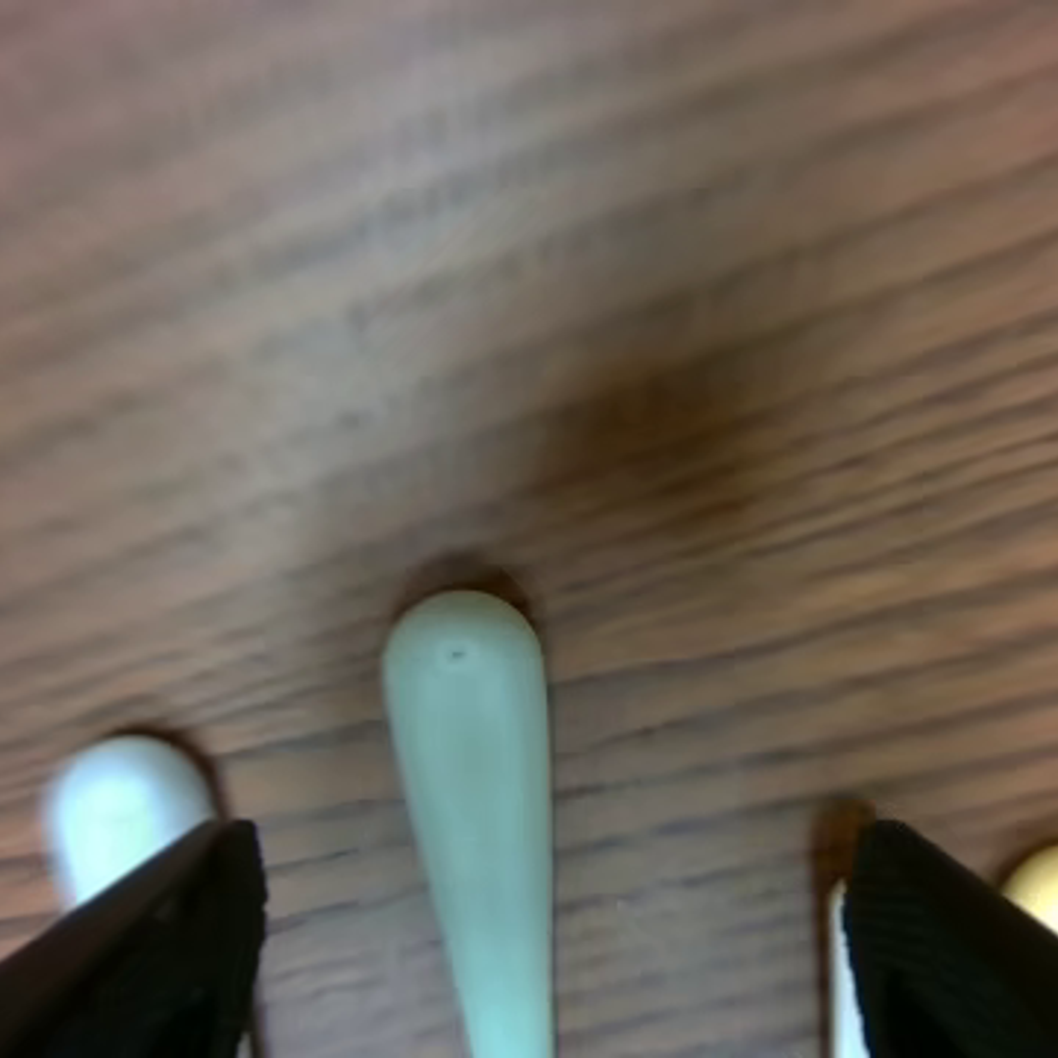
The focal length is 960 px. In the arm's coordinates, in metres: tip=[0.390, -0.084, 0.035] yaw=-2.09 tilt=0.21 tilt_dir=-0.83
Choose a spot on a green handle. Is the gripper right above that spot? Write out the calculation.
Green handle: pixel (468, 794)
Spot straight below the gripper: (519, 705)
Error right in the image ≈ -0.007 m
Error up in the image ≈ -0.013 m
Image right, in the arm's axes = (cos(yaw), sin(yaw)) = (cos(-2.09), sin(-2.09)) = (-0.496, -0.868)
Image up, in the arm's axes = (-sin(yaw), cos(yaw)) = (0.868, -0.496)
Move = error right × image right + error up × image up = -0.007 × (-0.496, -0.868) + (-0.013) × (0.868, -0.496) = (-0.008, 0.013) m
Target = tip + move = (0.390, -0.084) + (-0.008, 0.013) = (0.382, -0.071) m
Length of the move = √((-0.008)² + 0.013²) = 0.015 m
Lined up (within 0.02 m)? 0.015 < 0.02, so yes
